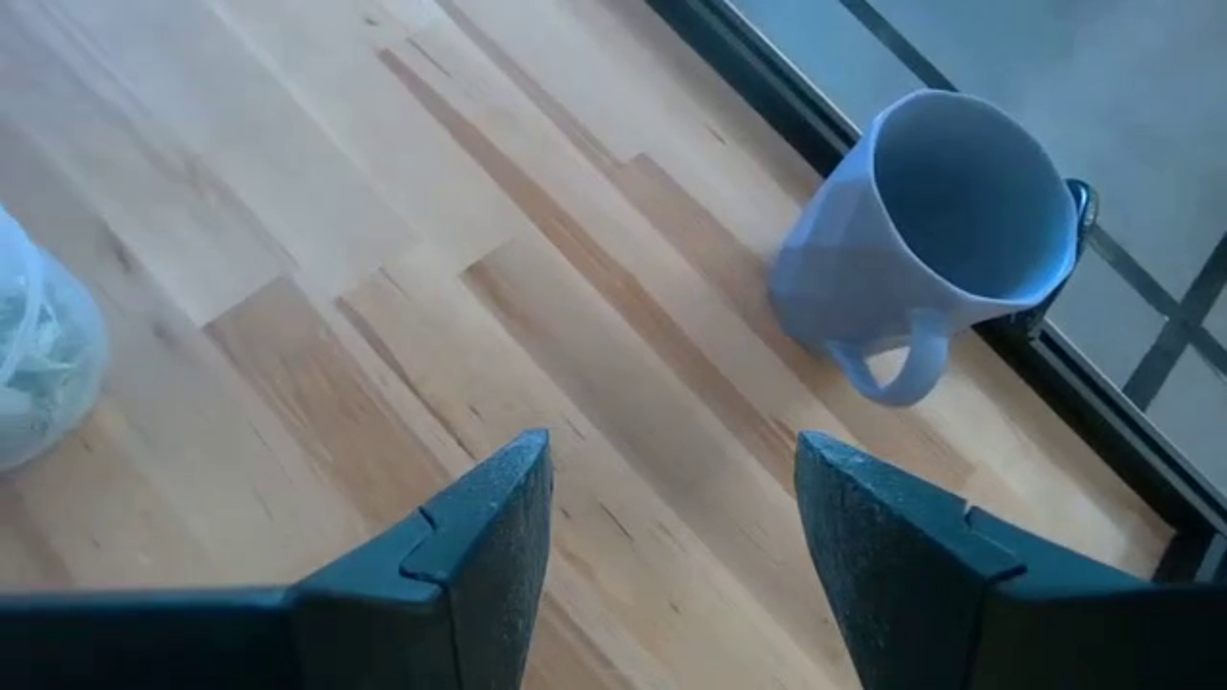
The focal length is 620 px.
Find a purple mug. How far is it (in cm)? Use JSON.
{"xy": [930, 242], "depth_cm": 27.7}
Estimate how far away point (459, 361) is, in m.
0.259
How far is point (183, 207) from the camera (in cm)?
25.2
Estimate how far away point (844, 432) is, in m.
0.290
